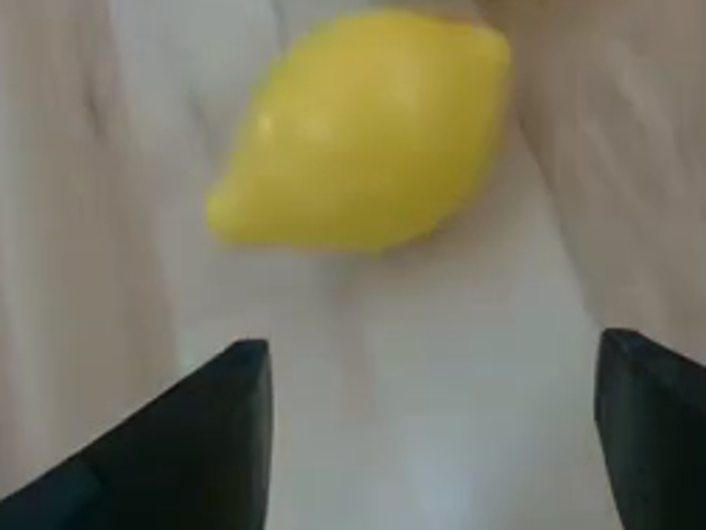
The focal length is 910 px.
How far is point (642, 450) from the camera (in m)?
0.092
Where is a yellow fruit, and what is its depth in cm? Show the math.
Location: (357, 166)
Edges: (248, 120), (497, 141)
Size in pixels = √((497 − 248)² + (141 − 120)²) = 250 px
True size ≈ 4.4 cm
Distance from the camera = focal length × true size / size in pixels = 910 × 4.4 / 250 = 16.0 cm
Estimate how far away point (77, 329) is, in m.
0.216
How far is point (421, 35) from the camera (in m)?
0.155
